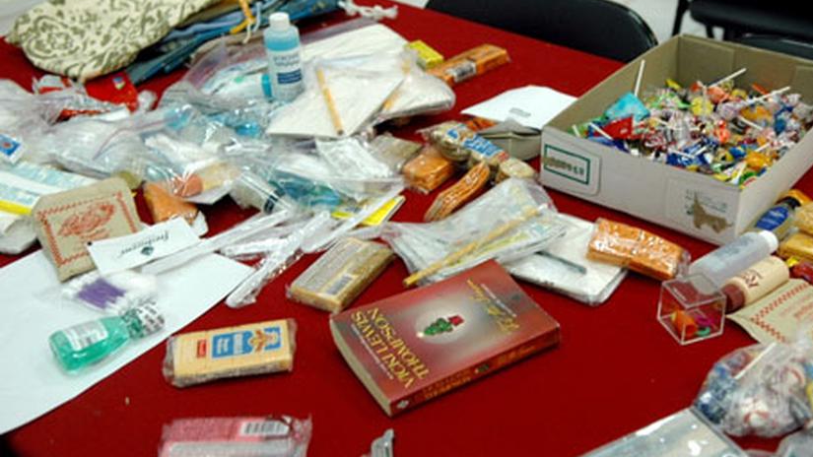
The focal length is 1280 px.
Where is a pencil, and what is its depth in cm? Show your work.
Pixel: (470, 247)
Edge pixels: (404, 284), (539, 209)
Apparent span = √((539 - 404)² + (284 - 209)²) = 154 px
Physical span ≈ 14.4 cm
Depth = focal length · physical span / apparent span = 1280 · 14.4 / 154 = 119.7 cm
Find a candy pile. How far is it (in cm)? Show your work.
Pixel: (708, 127)
Edge pixels: (572, 127), (810, 127)
Apparent span = 810 - 572 = 238 px
Physical span ≈ 24.2 cm
Depth = focal length · physical span / apparent span = 1280 · 24.2 / 238 = 130.2 cm
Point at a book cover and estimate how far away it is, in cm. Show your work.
Pixel: (440, 336)
Edge pixels: (346, 359), (543, 310)
Apparent span = √((543 - 346)² + (359 - 310)²) = 203 px
Physical span ≈ 17.3 cm
Depth = focal length · physical span / apparent span = 1280 · 17.3 / 203 = 109.1 cm
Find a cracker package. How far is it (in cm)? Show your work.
Pixel: (230, 353)
Edge pixels: (163, 365), (295, 341)
Apparent span = √((295 - 163)² + (365 - 341)²) = 134 px
Physical span ≈ 11.5 cm
Depth = focal length · physical span / apparent span = 1280 · 11.5 / 134 = 109.9 cm
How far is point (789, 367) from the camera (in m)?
1.031
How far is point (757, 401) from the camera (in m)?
1.016
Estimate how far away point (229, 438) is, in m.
1.030
